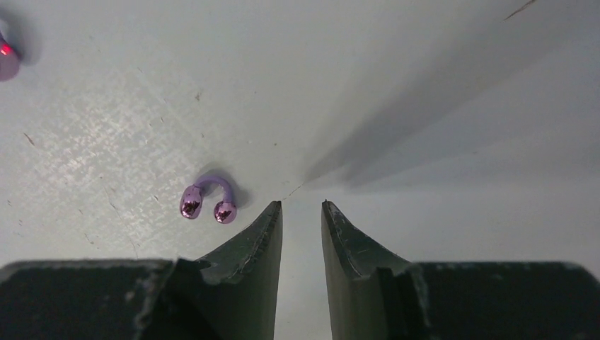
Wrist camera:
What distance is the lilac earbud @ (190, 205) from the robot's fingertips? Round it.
6 cm
